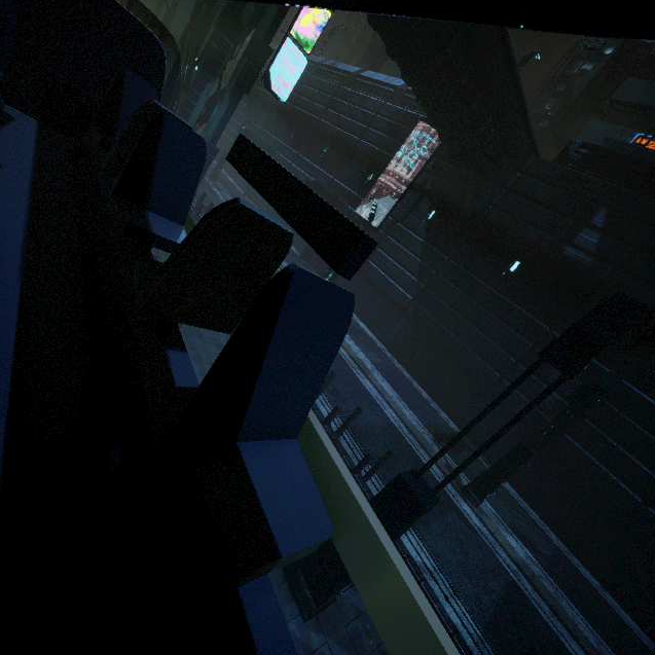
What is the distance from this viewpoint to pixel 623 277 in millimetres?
12711

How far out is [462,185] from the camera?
17824mm

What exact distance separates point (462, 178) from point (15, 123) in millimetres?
18889

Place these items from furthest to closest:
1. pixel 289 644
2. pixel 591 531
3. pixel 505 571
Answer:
pixel 591 531
pixel 505 571
pixel 289 644

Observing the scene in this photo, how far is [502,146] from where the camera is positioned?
15728 mm

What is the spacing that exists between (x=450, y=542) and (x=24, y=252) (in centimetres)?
958

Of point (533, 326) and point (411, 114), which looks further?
point (411, 114)

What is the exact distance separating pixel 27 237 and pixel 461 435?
4404 millimetres

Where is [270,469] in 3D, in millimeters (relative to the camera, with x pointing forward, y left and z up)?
(1223, 211, -527)

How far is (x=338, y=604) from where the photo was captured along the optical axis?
4998 millimetres

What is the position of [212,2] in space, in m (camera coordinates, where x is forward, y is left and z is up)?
(9.72, 3.41, 9.60)

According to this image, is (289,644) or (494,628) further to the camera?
(494,628)

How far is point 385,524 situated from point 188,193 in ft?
13.8

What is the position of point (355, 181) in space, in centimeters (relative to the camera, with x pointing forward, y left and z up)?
(2340, -197, 1039)

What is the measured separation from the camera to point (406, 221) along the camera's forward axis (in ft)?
65.3

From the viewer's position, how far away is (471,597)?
6.91 metres

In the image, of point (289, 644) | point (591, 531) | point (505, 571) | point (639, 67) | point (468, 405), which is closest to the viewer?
point (289, 644)

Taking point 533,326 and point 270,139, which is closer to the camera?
point 533,326

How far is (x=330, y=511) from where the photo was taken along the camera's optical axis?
1.50m

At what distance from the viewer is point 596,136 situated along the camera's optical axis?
15.1m

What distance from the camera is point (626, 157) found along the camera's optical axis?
13812 mm

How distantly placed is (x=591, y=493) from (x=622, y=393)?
3.86 m

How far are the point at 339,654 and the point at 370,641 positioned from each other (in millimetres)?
654
